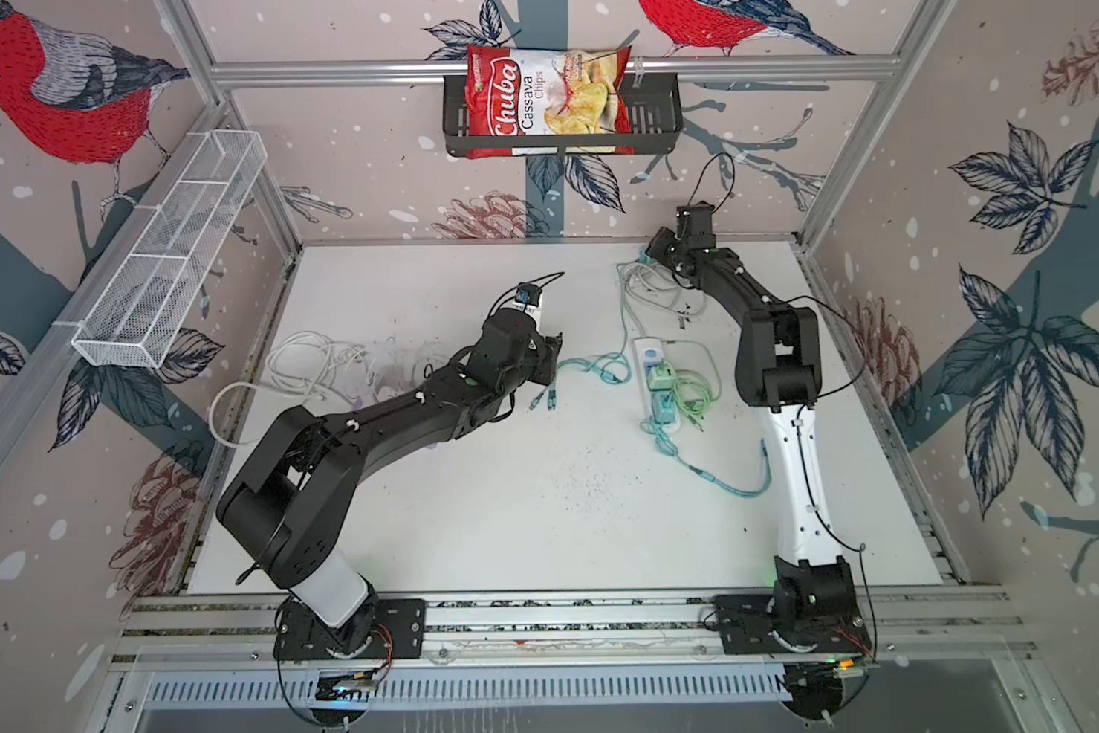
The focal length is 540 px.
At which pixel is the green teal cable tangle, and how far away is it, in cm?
(616, 360), 103.6 cm
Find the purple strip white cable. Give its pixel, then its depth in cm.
(328, 370), 101.8 cm
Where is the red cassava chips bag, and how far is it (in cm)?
(510, 91), 90.5 cm
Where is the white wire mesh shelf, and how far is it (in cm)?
(173, 242), 81.4 cm
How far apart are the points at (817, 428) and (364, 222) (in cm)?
99.4
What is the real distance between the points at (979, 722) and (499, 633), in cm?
62.3
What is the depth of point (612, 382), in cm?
100.3
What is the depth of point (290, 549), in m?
0.441
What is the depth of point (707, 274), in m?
0.877
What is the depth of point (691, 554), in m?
0.817
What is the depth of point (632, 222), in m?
1.271
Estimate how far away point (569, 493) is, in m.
0.870
